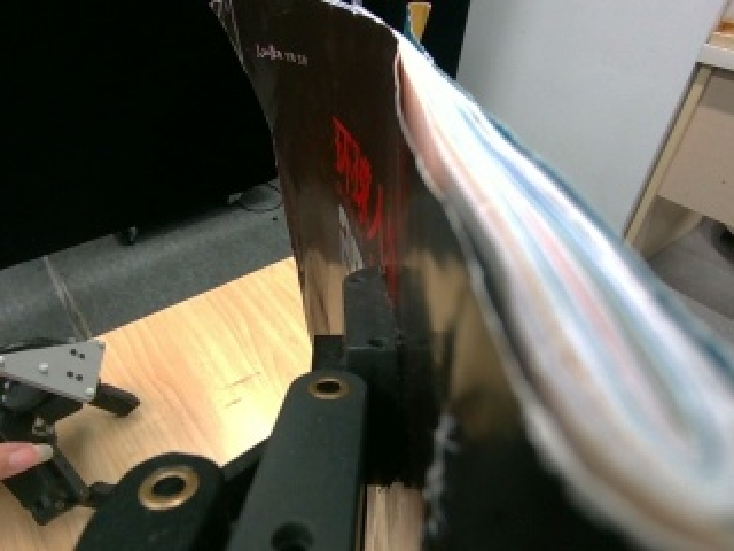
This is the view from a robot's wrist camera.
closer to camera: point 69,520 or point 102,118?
point 69,520
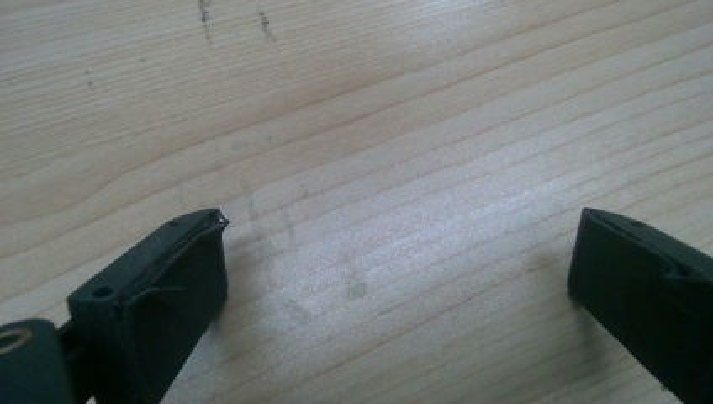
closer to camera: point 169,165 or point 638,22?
point 169,165
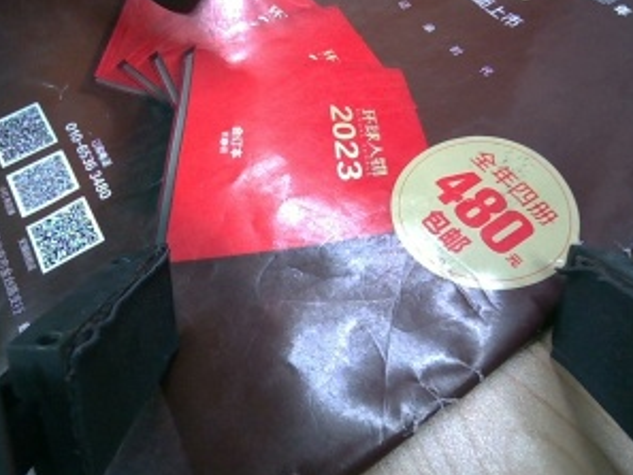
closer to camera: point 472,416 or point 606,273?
point 606,273
